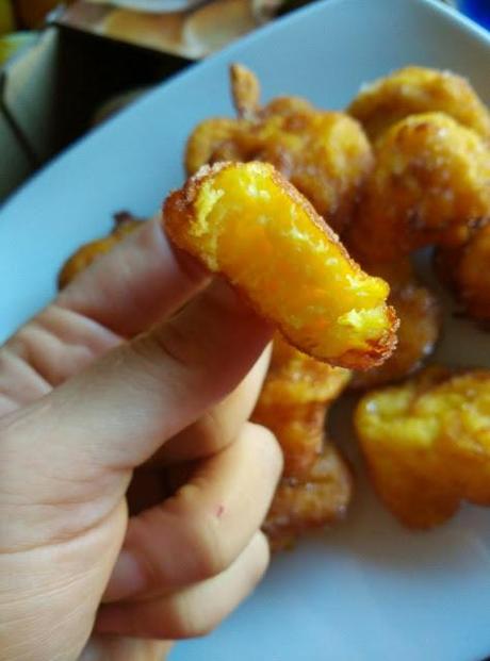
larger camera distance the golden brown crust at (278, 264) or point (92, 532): point (92, 532)
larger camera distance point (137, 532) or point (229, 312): point (137, 532)
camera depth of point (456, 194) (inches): 13
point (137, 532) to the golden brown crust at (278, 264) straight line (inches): 4
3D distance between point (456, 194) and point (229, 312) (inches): 4
